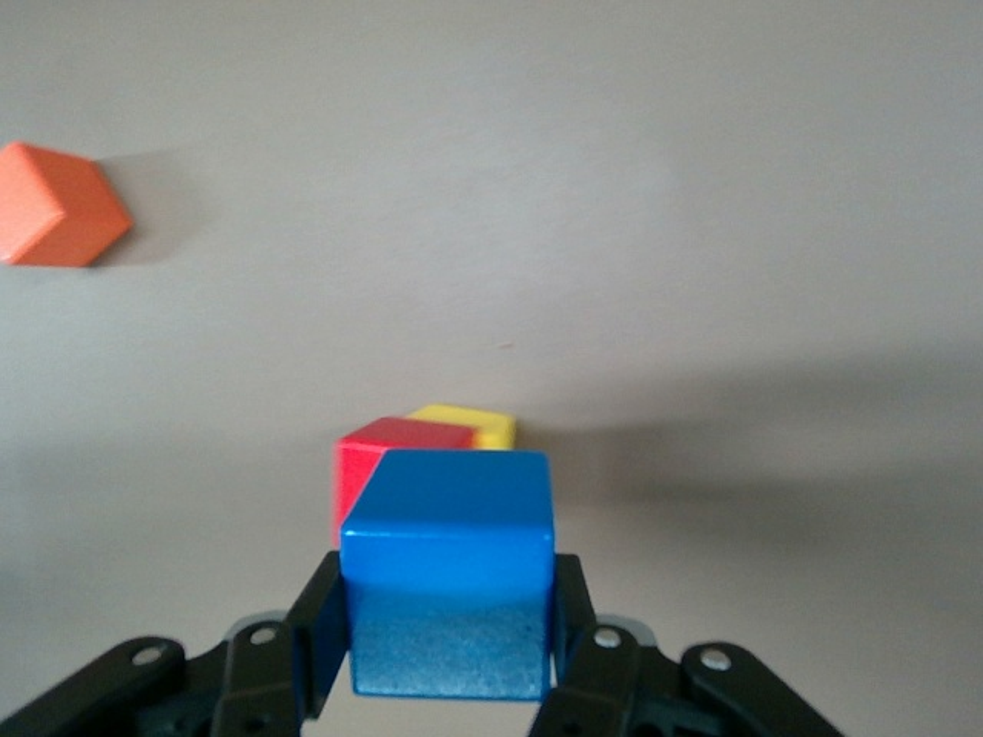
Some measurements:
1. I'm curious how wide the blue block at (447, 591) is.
Approx. 0.050 m.
